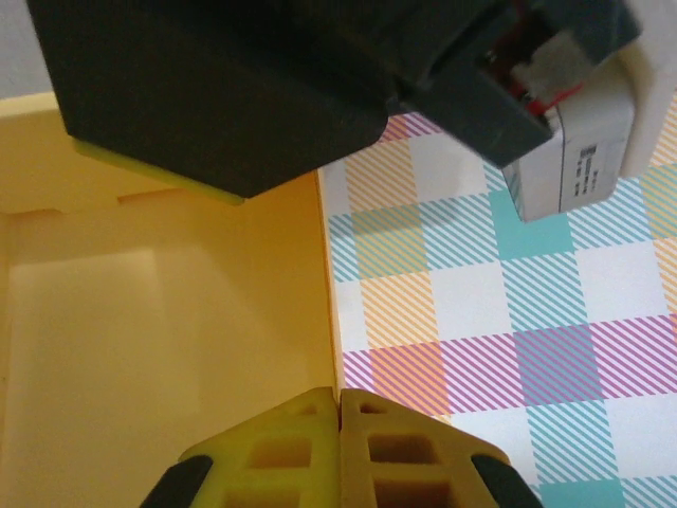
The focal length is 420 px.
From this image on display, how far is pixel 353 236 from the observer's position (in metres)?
0.539

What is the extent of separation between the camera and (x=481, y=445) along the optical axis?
0.210ft

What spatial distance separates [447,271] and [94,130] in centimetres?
48.7

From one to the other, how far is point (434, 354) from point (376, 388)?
8.3 cm

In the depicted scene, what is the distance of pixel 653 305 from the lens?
0.485 m

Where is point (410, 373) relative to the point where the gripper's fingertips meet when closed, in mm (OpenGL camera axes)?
(94, -110, -419)

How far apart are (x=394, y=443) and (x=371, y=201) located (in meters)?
0.482

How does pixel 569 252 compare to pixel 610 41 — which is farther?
pixel 569 252

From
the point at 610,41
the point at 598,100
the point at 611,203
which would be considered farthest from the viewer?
the point at 611,203

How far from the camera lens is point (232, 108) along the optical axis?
66mm

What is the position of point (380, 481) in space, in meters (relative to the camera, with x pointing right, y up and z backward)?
(0.007, -0.032, -0.059)

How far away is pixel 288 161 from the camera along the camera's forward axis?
0.078 metres

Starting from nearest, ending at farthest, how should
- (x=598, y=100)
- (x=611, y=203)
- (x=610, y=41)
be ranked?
(x=610, y=41), (x=598, y=100), (x=611, y=203)

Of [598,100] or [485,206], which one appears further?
[485,206]

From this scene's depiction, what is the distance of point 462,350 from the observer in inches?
19.99

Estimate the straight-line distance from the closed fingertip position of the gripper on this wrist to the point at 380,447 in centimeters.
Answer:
2.2

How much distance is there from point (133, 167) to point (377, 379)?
47.6cm

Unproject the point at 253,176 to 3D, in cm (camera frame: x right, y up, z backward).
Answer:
(-1.6, 1.6, -8.2)

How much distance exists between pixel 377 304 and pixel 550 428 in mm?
249

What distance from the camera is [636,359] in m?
0.482

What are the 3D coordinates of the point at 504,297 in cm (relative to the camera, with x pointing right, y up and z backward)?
(20.9, -5.2, -50.8)

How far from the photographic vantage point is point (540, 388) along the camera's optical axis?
49.2 cm

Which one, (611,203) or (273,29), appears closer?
(273,29)

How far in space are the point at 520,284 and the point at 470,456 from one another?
1.614ft

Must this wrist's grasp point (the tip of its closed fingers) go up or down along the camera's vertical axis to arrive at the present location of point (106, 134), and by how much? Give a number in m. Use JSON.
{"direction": "up", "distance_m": 0.056}

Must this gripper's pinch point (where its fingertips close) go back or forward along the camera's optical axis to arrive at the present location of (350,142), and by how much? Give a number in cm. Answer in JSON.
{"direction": "back", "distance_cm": 1.8}

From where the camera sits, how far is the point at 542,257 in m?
0.508
